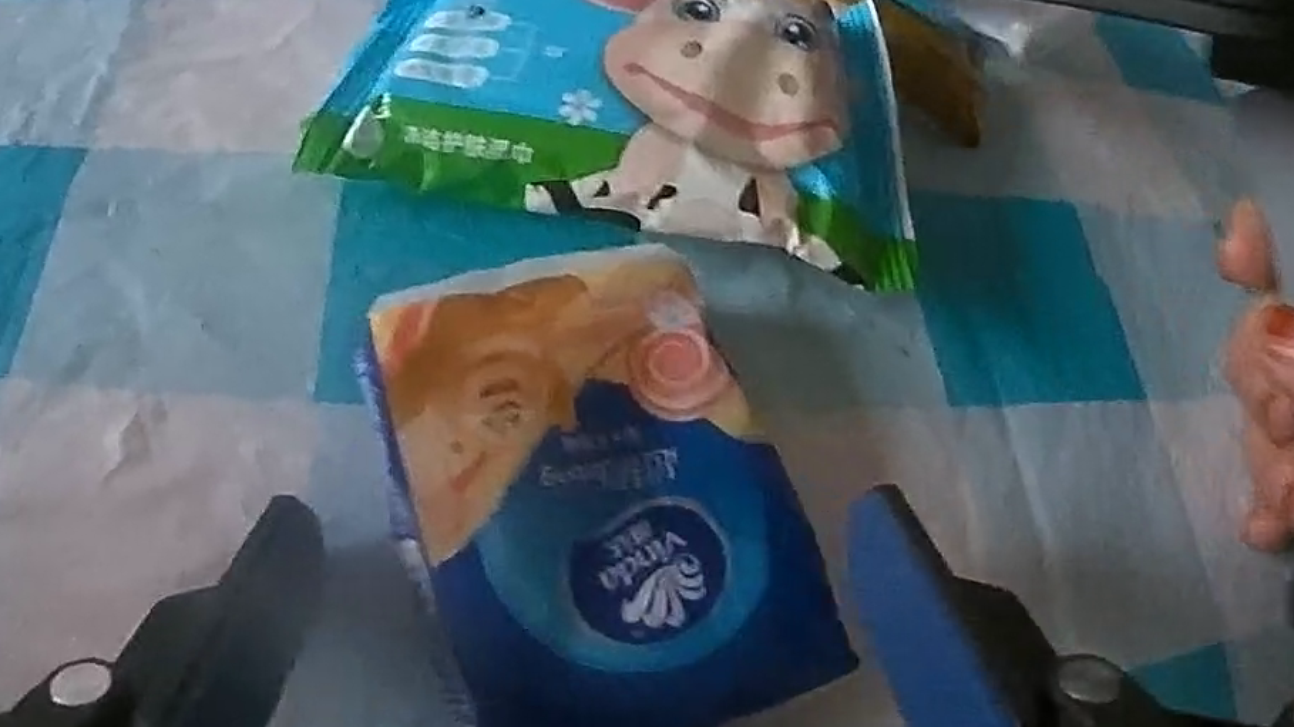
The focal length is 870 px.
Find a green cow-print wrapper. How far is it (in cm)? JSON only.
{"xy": [669, 93], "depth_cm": 15.2}
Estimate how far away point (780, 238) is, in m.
0.147
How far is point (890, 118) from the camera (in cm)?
16.7
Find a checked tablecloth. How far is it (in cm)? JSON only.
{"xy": [26, 204], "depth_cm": 15.0}
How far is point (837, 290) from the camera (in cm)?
16.7
